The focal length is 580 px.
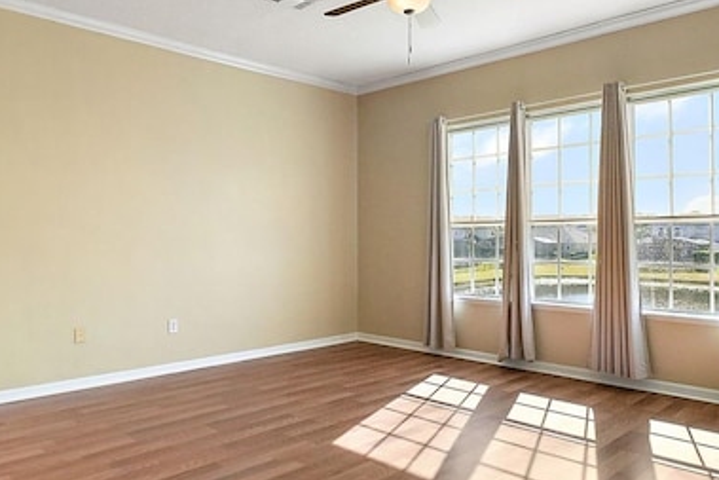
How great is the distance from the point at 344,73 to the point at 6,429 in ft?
14.9

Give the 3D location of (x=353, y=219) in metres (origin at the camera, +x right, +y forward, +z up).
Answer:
(-0.06, 7.07, 0.26)

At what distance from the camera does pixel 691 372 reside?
4.44 meters

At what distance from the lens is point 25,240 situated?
457 centimetres

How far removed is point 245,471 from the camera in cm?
310

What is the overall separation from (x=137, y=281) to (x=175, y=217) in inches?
27.0

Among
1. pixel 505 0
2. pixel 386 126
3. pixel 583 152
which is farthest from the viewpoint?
pixel 386 126

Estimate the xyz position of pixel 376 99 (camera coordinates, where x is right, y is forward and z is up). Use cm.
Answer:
(21, 685, 166)

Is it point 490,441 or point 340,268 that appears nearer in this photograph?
point 490,441

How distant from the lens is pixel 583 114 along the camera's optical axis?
17.0ft

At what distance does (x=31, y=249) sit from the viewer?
460 centimetres

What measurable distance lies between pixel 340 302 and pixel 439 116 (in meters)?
2.42

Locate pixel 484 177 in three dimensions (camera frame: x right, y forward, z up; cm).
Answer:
(131, 601, 65)

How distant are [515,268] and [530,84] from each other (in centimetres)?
174

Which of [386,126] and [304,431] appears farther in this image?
[386,126]

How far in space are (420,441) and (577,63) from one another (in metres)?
3.55

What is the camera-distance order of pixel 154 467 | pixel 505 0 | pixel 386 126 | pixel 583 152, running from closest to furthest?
pixel 154 467
pixel 505 0
pixel 583 152
pixel 386 126

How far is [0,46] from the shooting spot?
4.43 meters

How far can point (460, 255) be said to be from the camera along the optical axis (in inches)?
244

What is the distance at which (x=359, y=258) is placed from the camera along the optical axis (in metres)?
7.06

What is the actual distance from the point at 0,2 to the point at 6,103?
738 millimetres

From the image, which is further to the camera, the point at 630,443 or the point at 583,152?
the point at 583,152

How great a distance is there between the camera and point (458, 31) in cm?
506
